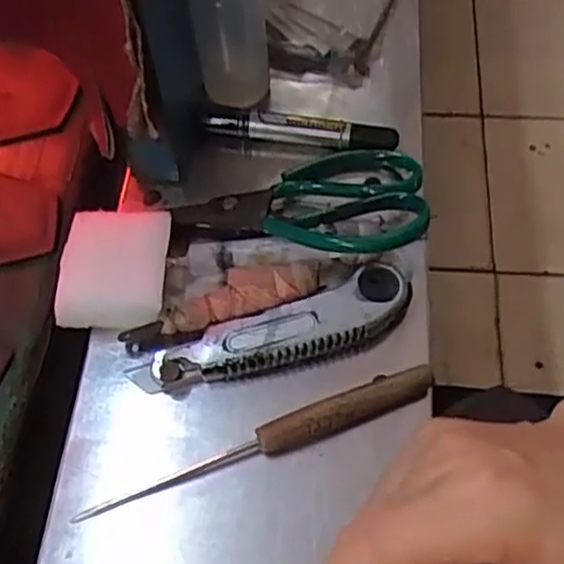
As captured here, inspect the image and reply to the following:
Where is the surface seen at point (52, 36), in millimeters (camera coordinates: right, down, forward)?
(-120, -129, 380)

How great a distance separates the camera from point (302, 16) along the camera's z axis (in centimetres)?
55.1

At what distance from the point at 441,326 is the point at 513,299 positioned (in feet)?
0.501

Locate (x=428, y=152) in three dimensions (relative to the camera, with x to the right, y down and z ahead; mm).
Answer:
(311, -277, 1534)

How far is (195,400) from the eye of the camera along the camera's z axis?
1.323 feet

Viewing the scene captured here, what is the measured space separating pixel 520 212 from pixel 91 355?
4.331 feet

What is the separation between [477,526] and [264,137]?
1.129ft

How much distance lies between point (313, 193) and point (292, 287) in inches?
3.15

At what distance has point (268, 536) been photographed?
36.6 centimetres

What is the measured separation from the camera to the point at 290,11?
553 mm

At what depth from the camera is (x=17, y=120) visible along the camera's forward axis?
0.550 metres

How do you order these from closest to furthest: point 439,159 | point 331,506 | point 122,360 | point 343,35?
point 331,506, point 122,360, point 343,35, point 439,159

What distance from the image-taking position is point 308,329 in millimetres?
401

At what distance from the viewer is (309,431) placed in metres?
0.379

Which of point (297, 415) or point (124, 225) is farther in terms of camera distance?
point (124, 225)

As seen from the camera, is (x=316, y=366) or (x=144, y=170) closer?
(x=316, y=366)

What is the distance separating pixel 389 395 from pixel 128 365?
14.9 cm

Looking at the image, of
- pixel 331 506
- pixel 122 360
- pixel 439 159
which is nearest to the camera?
pixel 331 506

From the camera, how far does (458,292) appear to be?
138.6 centimetres

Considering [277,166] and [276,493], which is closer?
[276,493]

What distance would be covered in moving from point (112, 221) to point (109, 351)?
0.255ft

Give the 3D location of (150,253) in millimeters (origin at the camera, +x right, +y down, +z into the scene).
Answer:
(-77, -17, 422)

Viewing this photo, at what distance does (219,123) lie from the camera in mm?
496
